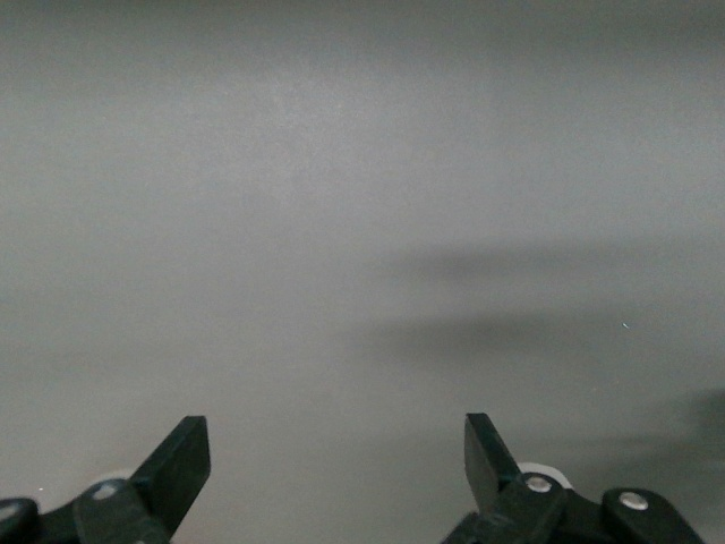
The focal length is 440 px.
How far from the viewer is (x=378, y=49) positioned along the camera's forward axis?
0.414 meters

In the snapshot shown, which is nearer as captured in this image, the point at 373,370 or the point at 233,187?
the point at 233,187

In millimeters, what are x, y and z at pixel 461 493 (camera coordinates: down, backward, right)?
(255, -513, 112)

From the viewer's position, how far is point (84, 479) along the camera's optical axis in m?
0.543

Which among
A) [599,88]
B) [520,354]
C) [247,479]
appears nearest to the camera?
[599,88]

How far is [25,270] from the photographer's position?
0.485 meters

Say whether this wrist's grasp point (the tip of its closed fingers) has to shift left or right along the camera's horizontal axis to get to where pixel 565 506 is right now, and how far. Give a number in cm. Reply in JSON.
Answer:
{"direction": "right", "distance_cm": 5.6}

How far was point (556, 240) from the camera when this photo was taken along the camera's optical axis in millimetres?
443

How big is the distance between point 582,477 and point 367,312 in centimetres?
31.4

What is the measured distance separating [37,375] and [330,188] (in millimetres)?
413

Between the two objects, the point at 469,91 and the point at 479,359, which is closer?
the point at 469,91

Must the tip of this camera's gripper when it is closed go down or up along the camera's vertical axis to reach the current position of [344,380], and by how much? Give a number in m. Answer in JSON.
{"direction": "down", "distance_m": 0.053}

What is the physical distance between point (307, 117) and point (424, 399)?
32.4cm

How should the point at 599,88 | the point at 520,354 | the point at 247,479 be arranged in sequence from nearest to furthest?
the point at 599,88 → the point at 520,354 → the point at 247,479

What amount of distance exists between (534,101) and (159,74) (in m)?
0.366

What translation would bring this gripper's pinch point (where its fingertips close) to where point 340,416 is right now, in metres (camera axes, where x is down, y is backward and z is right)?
(0.097, -0.337, -0.019)

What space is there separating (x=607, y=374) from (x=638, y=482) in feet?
0.462

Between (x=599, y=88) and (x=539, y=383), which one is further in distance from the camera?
(x=539, y=383)

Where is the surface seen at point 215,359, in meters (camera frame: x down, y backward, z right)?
(0.094, -0.495, -0.170)

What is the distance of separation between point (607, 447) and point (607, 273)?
0.201 metres

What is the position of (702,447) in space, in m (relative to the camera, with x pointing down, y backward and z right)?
(0.189, -0.483, 0.373)

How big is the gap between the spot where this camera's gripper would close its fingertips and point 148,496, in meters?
0.069

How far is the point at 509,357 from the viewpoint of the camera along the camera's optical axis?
47.3 cm

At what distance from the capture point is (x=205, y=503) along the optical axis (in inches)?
21.22

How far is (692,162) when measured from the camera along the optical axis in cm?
41.9

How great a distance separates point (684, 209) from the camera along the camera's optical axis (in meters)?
0.429

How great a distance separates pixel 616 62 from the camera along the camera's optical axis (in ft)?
1.324
